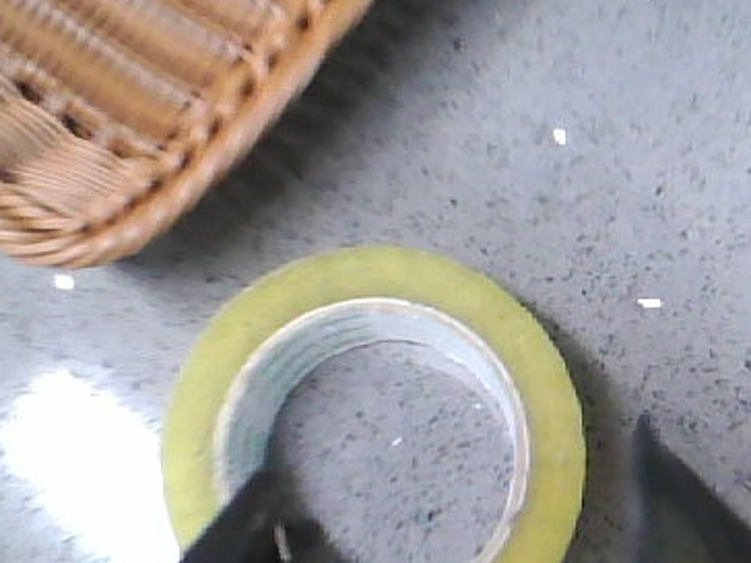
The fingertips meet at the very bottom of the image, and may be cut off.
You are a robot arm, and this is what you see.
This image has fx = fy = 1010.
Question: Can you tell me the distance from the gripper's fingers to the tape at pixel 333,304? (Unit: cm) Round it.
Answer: Roughly 16 centimeters.

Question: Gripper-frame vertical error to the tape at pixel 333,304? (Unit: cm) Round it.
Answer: Down 4 centimeters.

